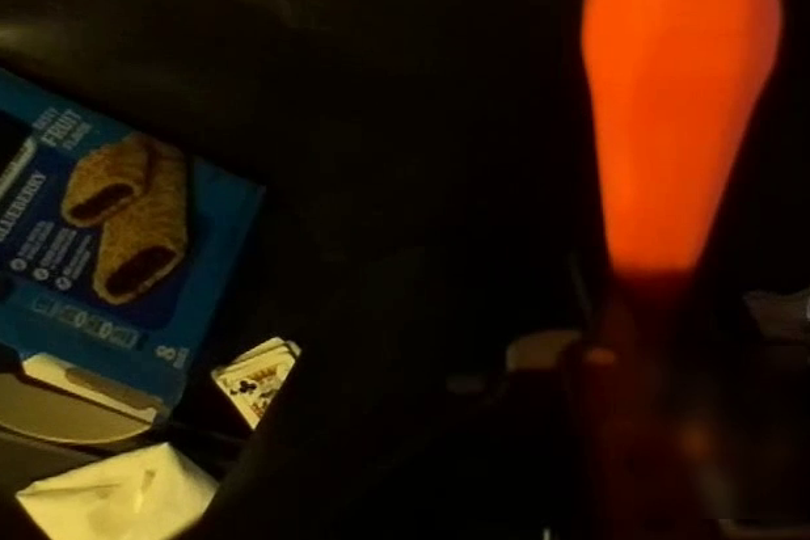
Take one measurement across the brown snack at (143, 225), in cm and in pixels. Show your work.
Actual span ≈ 4.1 cm
Endpoints: (117, 213), (186, 247)
Span in the image = √((186 − 117)² + (247 − 213)²) = 77 px
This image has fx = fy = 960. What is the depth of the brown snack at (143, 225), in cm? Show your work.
Distance = focal length × actual span ÷ span in the image = 960 × 4.1 ÷ 77 = 51.1 cm
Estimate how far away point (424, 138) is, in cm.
56.9
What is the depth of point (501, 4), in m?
0.518
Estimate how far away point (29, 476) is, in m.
0.728
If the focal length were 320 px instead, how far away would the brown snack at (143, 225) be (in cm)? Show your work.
Distance = focal length × actual span ÷ span in the image = 320 × 4.1 ÷ 77 = 17.0 cm
